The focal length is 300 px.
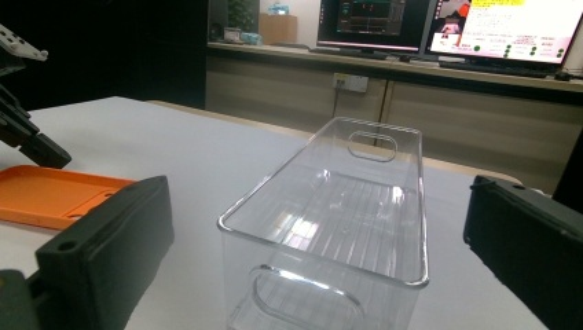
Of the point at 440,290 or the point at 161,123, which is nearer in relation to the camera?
the point at 440,290

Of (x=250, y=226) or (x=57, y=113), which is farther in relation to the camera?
(x=57, y=113)

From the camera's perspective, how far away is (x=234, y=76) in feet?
5.648

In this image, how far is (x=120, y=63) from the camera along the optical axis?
4.762ft

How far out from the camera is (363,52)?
1749 mm

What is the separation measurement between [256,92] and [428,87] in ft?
2.939

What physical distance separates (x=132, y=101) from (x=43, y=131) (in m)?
0.220

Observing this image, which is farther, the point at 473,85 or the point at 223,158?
the point at 473,85

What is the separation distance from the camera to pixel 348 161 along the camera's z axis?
38.0 cm

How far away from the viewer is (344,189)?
0.349 metres

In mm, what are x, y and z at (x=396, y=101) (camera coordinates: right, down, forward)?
(518, -310, 1461)

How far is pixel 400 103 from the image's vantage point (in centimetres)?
145.7

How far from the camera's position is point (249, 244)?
0.141 meters

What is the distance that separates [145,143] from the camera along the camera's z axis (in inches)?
16.89

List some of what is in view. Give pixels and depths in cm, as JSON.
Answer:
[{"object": "bin", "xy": [330, 220], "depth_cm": 28.9}]

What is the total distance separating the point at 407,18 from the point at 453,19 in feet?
0.733

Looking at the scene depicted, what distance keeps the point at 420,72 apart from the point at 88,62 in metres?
1.468

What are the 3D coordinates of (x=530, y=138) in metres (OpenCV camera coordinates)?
(1.049, -0.115, 1.299)
